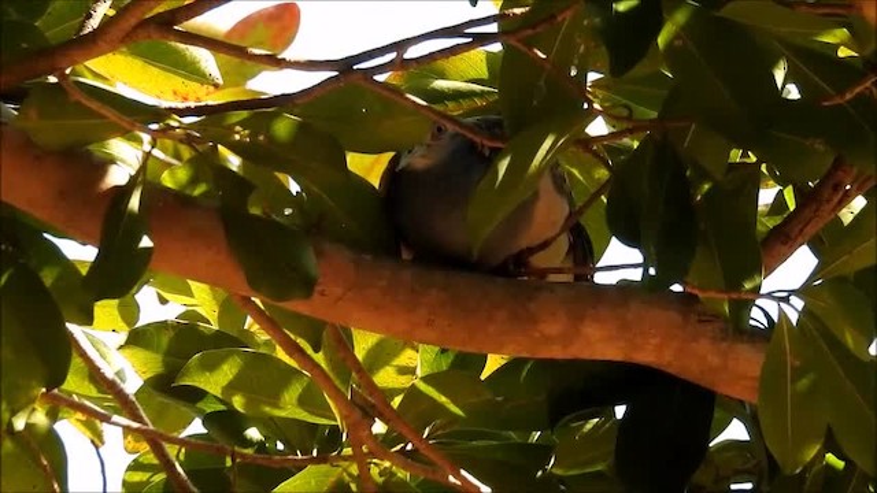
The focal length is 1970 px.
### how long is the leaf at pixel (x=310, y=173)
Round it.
About 4 inches.

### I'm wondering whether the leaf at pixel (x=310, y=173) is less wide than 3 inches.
Yep.

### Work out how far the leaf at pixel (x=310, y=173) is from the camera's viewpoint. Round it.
About 39 inches.

